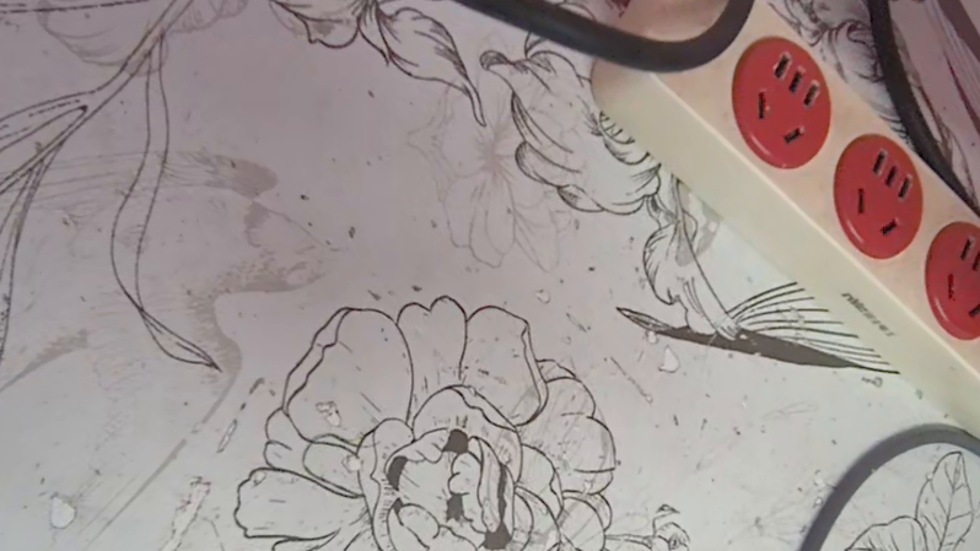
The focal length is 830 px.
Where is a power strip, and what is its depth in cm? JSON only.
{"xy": [757, 124], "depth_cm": 24.4}
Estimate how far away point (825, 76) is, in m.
0.257
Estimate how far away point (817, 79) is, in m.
0.254
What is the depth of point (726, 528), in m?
0.270
